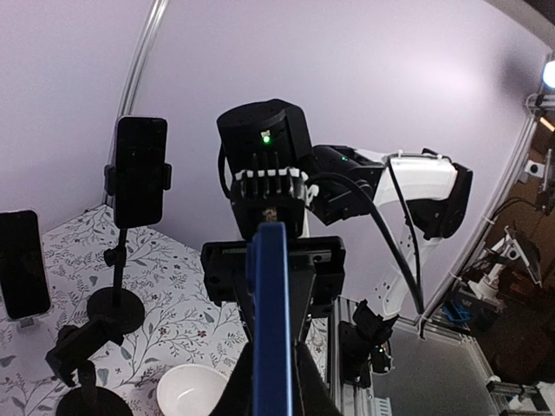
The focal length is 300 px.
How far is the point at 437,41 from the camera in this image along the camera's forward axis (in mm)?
567

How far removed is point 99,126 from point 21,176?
0.26 metres

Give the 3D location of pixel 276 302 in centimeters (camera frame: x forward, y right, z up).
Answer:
(6.8, 0.0, -2.4)

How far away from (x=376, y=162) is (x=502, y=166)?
58.9 centimetres

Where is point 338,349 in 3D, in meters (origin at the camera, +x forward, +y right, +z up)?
(0.594, 0.142, -0.324)

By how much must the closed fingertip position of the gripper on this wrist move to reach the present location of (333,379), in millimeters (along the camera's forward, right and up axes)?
(417, 116, -296)

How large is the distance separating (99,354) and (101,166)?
539 mm

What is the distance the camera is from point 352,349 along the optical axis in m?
0.58

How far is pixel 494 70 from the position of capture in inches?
21.89

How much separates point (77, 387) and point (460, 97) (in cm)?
94.9

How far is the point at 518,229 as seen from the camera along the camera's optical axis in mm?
684

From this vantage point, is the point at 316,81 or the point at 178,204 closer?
the point at 316,81

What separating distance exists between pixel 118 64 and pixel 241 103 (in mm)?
340

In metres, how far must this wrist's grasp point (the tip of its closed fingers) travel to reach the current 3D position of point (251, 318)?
0.08

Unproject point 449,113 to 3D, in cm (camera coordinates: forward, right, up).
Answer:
(61.4, 42.7, 22.3)

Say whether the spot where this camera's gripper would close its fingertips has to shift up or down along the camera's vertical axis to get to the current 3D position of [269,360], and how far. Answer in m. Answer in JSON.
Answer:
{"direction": "up", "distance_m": 0.018}

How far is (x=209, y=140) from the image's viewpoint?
2.404 ft

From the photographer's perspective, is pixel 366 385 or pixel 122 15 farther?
pixel 122 15

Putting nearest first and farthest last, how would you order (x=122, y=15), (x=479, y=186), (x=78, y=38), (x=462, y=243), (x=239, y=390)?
(x=239, y=390), (x=78, y=38), (x=122, y=15), (x=479, y=186), (x=462, y=243)

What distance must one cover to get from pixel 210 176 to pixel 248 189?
2.134ft

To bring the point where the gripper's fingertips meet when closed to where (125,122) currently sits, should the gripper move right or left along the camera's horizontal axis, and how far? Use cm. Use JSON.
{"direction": "left", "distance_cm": 17.7}

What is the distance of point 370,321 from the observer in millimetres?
537

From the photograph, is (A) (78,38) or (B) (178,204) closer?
(A) (78,38)

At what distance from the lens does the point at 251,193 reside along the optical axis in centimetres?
13.1

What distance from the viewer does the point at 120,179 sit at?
33.0cm

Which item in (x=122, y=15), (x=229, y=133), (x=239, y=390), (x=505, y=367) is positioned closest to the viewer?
(x=239, y=390)

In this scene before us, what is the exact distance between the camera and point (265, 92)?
26.62 inches
